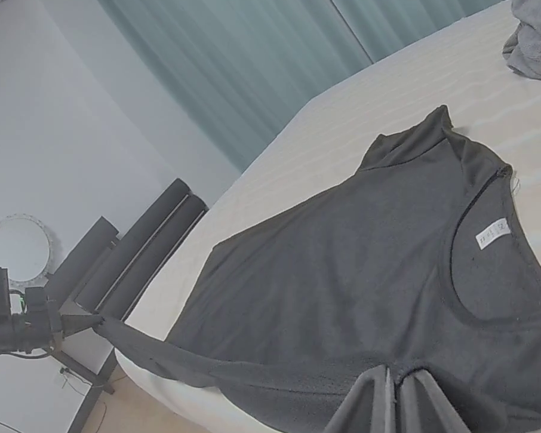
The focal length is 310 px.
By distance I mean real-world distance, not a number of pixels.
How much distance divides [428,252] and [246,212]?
586mm

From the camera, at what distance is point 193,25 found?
2057 millimetres

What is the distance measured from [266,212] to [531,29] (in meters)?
0.610

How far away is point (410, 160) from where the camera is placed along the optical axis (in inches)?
15.51

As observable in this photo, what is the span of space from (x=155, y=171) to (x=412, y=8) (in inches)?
85.28

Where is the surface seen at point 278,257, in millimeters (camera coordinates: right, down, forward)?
(11, 62, 480)

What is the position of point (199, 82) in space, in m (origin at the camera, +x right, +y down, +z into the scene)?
(-0.599, -1.025, 2.417)

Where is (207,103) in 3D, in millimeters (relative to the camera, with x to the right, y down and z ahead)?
(-545, -902, 2536)

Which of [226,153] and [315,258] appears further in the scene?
[226,153]

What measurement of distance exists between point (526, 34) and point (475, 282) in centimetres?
40.6

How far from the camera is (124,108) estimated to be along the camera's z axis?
2433 mm

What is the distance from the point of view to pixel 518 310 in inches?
6.15

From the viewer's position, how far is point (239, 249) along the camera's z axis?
63.1cm

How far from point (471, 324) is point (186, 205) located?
8.438ft

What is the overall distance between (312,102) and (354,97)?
0.629m

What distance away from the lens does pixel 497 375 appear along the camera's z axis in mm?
140

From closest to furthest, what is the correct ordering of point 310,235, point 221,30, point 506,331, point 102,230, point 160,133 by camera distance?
point 506,331
point 310,235
point 221,30
point 102,230
point 160,133

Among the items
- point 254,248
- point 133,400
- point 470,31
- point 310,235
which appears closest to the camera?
point 310,235

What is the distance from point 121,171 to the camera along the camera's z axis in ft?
7.970

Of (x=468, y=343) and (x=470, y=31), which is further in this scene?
(x=470, y=31)

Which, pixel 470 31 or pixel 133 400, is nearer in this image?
pixel 470 31

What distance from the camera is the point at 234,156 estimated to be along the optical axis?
9.338 feet

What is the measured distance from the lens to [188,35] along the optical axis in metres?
2.130
